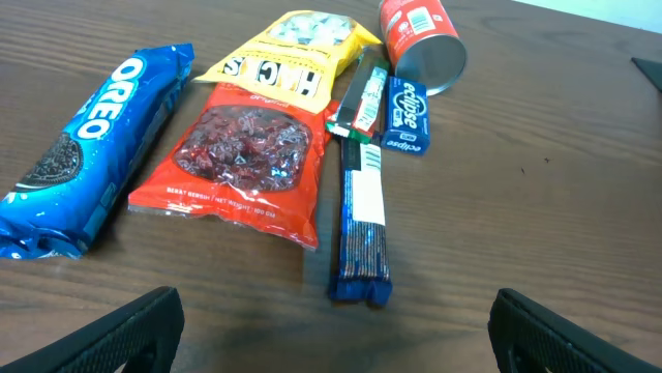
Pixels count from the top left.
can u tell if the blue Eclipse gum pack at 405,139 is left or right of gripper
right
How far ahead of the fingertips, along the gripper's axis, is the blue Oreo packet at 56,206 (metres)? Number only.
0.075
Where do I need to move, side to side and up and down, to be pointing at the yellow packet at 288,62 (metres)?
left: 0.037 / up: 0.042
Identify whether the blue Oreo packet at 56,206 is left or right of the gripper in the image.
left
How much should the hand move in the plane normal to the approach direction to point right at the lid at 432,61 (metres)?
right: 0.094 / up: 0.039
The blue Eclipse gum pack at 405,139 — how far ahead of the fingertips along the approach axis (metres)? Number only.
0.198
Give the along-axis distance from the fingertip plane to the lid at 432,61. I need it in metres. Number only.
0.264
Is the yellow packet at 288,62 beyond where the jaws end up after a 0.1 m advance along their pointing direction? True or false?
True.
